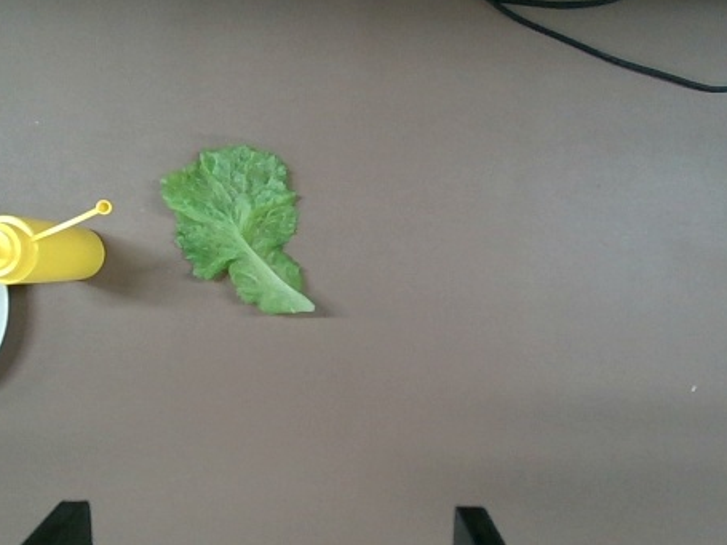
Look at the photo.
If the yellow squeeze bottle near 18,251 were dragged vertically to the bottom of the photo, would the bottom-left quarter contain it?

yes

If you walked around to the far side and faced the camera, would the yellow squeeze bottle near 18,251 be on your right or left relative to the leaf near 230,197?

right

